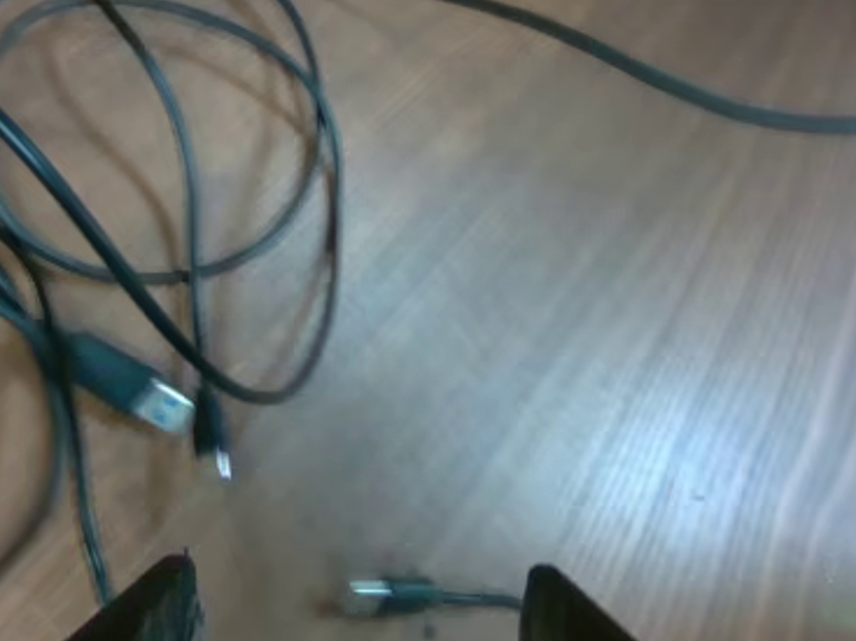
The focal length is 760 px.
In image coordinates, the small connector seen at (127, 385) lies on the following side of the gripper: left.
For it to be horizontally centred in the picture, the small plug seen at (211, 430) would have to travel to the right.
